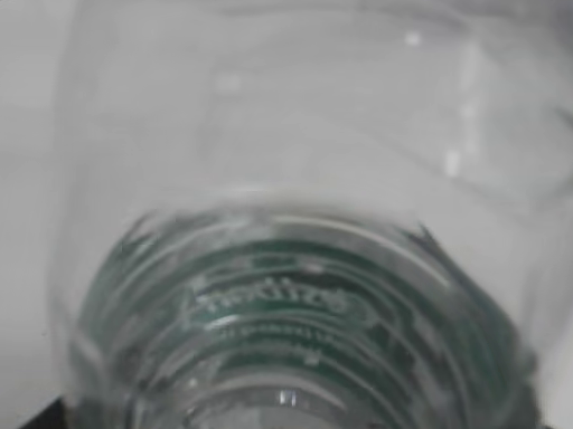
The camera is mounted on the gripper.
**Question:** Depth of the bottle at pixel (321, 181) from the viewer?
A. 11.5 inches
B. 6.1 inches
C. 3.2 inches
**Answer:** A

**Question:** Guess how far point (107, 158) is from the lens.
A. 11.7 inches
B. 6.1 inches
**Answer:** A

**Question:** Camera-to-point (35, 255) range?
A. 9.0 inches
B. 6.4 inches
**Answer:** A

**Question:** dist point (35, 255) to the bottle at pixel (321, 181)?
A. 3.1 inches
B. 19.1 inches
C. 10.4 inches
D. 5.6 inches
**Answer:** D

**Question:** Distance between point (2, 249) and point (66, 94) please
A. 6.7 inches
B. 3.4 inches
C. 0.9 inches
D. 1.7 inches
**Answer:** A

